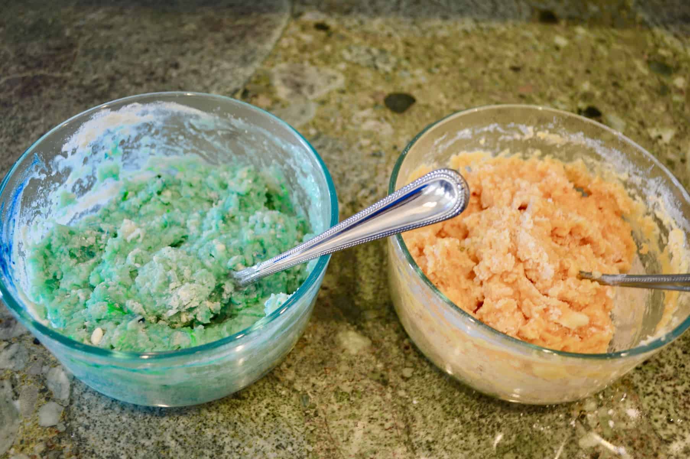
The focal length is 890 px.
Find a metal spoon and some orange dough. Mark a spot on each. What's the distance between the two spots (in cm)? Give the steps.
Metal spoon: at (377, 221), depth: about 38.8 cm
Orange dough: at (531, 249), depth: about 43.5 cm
Difference in the image plane: about 7.9 cm
Depth difference = 43.5 - 38.8 = 4.7 cm
Total distance = sqrt(difference in the image plane^2 + depth difference^2) = sqrt(7.9^2 + 4.7^2) = 9.2 cm
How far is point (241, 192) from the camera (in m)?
0.473
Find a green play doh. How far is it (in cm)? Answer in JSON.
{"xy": [168, 258], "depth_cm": 42.6}
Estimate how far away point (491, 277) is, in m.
0.435
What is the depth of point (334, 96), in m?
0.587
